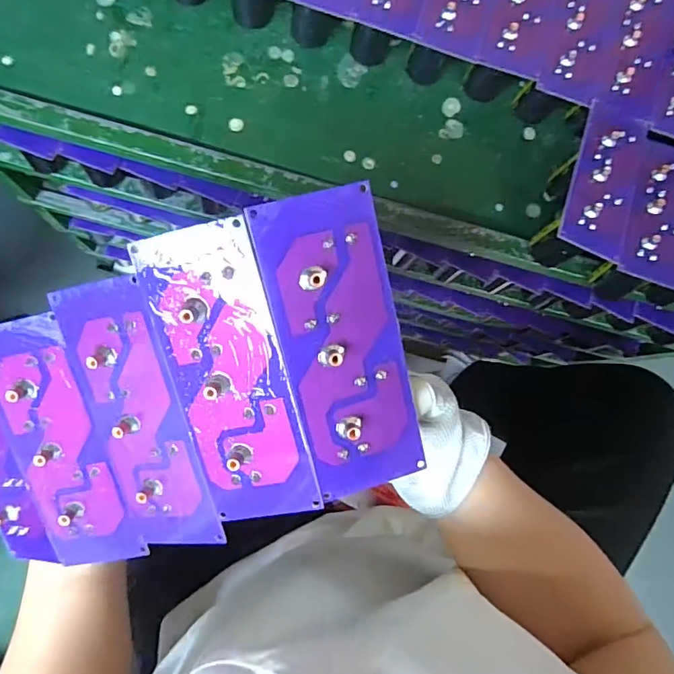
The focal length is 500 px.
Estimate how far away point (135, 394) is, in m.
0.237
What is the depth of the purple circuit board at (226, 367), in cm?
22.5
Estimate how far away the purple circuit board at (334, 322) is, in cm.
22.3
